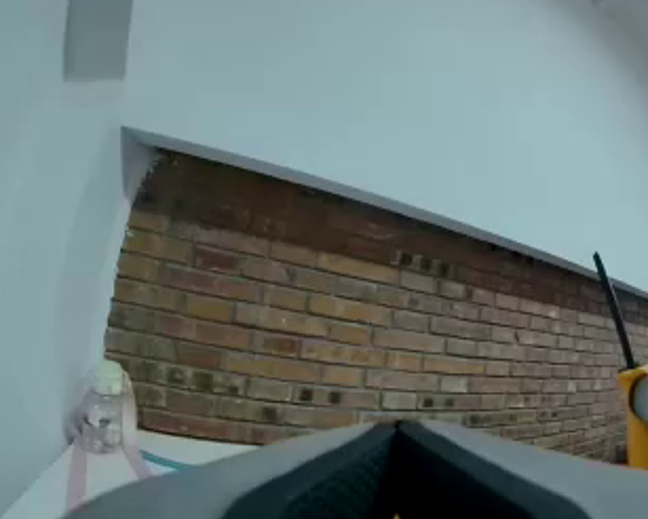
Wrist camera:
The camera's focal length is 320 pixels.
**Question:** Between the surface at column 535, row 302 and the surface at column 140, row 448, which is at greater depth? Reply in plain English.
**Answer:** The surface at column 535, row 302, by depth.

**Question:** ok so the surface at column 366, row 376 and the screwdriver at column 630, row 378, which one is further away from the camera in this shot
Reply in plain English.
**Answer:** My answer is the surface at column 366, row 376.

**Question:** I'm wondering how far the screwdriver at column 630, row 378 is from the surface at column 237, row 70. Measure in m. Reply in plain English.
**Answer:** It's about 0.817 m.

